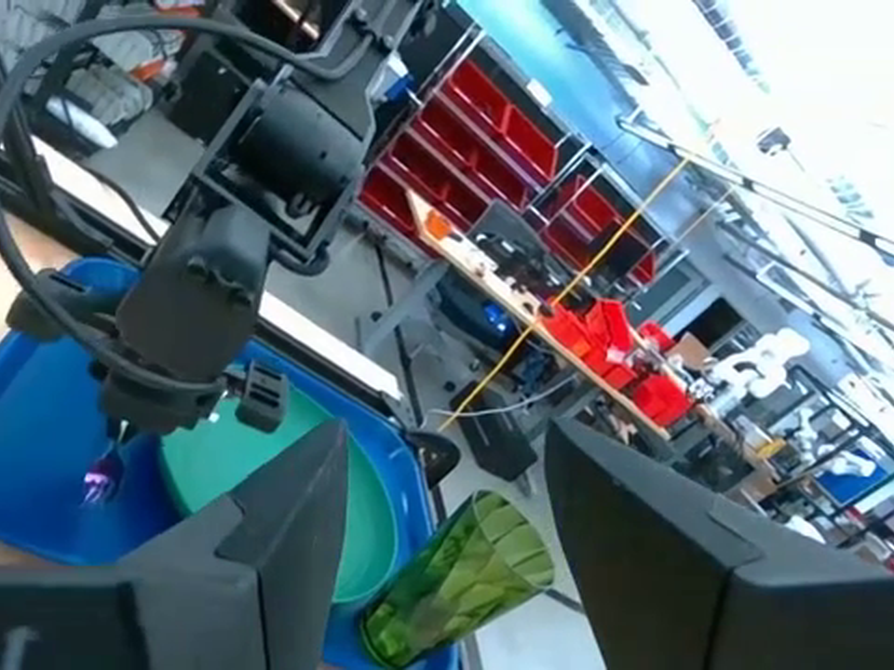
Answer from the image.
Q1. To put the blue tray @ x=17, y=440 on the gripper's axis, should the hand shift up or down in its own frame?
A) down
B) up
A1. A

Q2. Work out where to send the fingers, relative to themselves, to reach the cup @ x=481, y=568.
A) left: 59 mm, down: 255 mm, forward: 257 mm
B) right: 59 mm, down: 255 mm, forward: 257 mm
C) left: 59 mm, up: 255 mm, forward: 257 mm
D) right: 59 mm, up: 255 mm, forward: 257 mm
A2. B

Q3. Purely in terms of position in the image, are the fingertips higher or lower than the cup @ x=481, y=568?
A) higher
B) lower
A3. A

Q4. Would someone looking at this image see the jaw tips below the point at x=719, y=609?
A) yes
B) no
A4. B

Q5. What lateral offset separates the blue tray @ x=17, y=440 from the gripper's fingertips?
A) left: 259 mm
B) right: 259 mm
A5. A

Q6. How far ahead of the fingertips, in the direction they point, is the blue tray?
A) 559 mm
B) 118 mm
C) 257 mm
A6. C

